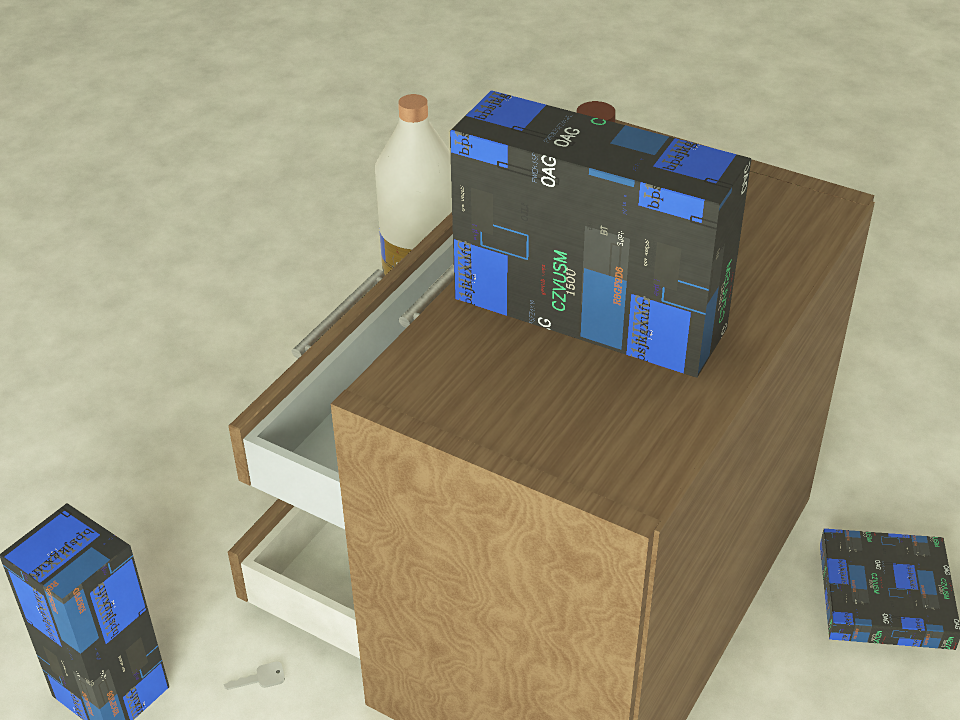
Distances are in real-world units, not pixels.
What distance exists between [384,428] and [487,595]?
15.6 cm

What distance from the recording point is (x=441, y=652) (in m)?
1.083

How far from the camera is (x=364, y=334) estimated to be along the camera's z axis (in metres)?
1.211

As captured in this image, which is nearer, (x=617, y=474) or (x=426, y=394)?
(x=617, y=474)

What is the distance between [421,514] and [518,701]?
0.192 metres

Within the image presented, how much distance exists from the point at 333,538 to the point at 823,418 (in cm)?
48.8

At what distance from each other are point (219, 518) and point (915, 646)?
2.255ft

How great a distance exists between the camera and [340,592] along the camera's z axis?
4.185 feet

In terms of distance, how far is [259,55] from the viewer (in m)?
2.092

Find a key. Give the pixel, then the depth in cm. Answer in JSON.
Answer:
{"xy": [262, 676], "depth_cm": 122.6}

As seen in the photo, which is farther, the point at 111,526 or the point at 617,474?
the point at 111,526

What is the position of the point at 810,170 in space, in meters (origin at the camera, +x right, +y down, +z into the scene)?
(0.450, -0.258, 1.837)

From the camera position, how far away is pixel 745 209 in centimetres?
113.5

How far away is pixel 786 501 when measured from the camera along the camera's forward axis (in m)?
1.266

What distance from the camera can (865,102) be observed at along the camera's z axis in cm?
196.8

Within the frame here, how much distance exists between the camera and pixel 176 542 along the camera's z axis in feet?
4.435

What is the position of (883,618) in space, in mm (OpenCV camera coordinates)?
(370, 237, 1239)

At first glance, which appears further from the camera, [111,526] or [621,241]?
[111,526]
